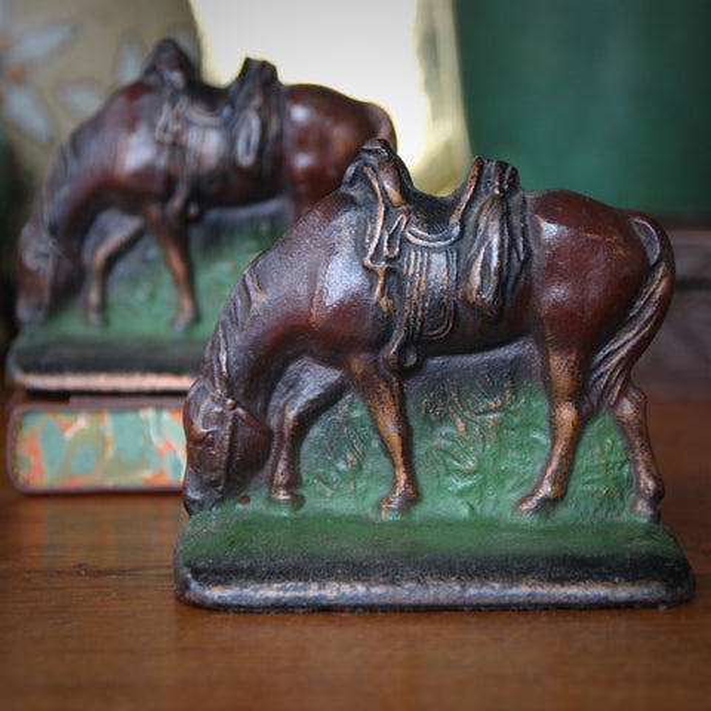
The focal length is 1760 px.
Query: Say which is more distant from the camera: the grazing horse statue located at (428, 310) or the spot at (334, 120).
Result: the spot at (334, 120)
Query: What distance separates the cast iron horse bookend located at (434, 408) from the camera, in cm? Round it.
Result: around 46 centimeters
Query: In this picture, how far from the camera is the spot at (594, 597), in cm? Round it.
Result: around 44 centimeters
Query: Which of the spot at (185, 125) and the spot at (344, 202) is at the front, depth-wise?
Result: the spot at (344, 202)
